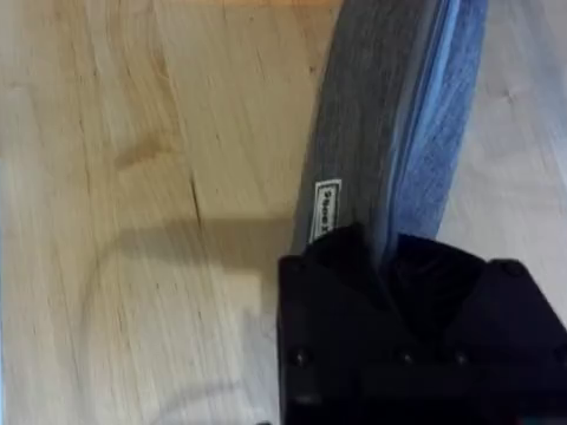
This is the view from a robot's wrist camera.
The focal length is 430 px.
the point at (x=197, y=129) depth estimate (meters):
0.278
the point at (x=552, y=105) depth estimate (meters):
0.282
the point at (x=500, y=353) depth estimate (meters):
0.115
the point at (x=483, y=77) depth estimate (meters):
0.282
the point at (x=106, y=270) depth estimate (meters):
0.266
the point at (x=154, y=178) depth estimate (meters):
0.274
